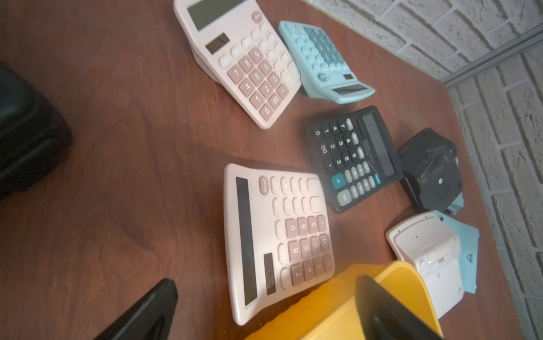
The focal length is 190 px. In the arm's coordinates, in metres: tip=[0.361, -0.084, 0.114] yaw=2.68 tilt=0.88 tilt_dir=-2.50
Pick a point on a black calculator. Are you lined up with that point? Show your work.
Black calculator: at (357, 158)
Where the gripper would land, going straight down: (227, 266)
Error right in the picture ≈ 0.193 m
Error up in the picture ≈ 0.124 m
Picture right, in the arm's axes = (cos(yaw), sin(yaw)) = (cos(2.68), sin(2.68)) = (-0.895, 0.445)
Picture up, in the arm's axes = (-sin(yaw), cos(yaw)) = (-0.445, -0.895)
Move = error right × picture right + error up × picture up = 0.193 × (-0.895, 0.445) + 0.124 × (-0.445, -0.895) = (-0.228, -0.025) m
Target = tip + move = (0.361, -0.084) + (-0.228, -0.025) = (0.133, -0.109) m
Length of the move = √((-0.228)² + (-0.025)²) = 0.229 m
Lined up (within 0.02 m)? 0.229 ≥ 0.02, so no
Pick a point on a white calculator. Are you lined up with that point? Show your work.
White calculator: at (280, 255)
Where the gripper would land, going straight down: (227, 266)
Error right in the picture ≈ 0.059 m
Error up in the picture ≈ 0.003 m
Picture right, in the arm's axes = (cos(yaw), sin(yaw)) = (cos(2.68), sin(2.68)) = (-0.895, 0.445)
Picture up, in the arm's axes = (-sin(yaw), cos(yaw)) = (-0.445, -0.895)
Move = error right × picture right + error up × picture up = 0.059 × (-0.895, 0.445) + 0.003 × (-0.445, -0.895) = (-0.054, 0.024) m
Target = tip + move = (0.361, -0.084) + (-0.054, 0.024) = (0.307, -0.060) m
Length of the move = √((-0.054)² + 0.024²) = 0.059 m
Lined up (within 0.02 m)? 0.059 ≥ 0.02, so no
